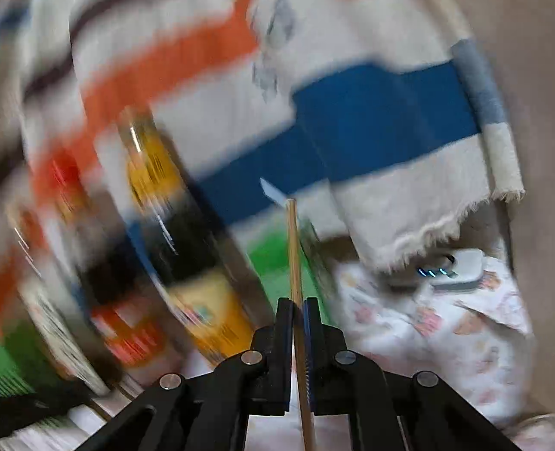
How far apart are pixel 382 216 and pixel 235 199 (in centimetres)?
14.1

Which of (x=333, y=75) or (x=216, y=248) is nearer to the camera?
(x=333, y=75)

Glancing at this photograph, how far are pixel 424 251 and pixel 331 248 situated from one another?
0.18 m

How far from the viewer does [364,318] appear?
222mm

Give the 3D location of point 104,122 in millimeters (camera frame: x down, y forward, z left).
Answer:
(-97, 195, 163)

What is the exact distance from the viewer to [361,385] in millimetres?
63

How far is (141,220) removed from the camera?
19.0 centimetres

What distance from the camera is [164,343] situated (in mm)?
236

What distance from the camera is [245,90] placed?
22.2 centimetres

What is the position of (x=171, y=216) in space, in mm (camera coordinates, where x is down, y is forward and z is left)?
(-7, 188, 80)

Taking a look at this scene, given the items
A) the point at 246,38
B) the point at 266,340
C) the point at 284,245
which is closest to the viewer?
the point at 266,340

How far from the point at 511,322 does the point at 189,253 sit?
28.8cm

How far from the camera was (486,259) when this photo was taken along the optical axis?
205mm

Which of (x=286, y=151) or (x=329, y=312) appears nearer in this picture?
(x=329, y=312)

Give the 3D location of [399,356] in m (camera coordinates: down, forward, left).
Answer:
(0.113, 0.190, -0.104)

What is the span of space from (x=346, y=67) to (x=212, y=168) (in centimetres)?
14.7

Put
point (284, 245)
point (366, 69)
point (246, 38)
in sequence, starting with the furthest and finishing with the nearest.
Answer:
point (246, 38) → point (284, 245) → point (366, 69)

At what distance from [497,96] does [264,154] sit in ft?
0.66

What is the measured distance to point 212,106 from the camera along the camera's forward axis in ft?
0.72

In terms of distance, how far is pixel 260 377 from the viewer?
73 mm

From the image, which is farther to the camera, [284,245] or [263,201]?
[263,201]

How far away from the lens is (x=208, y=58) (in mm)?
209

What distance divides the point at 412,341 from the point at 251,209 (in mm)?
187
